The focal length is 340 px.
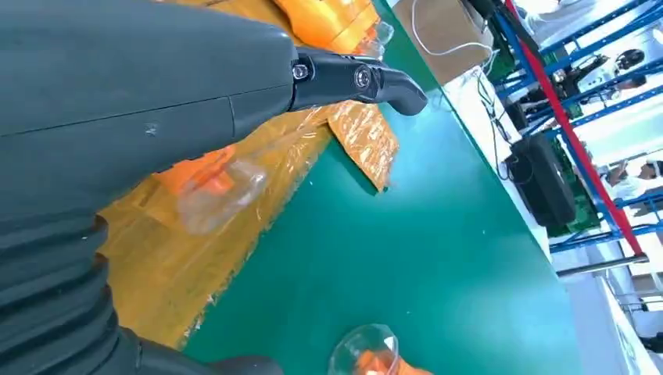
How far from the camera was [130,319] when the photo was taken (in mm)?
196

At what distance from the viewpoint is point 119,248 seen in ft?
0.670

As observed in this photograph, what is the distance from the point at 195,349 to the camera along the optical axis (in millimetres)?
215

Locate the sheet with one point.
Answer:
[165, 266]

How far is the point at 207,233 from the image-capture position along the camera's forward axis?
250mm
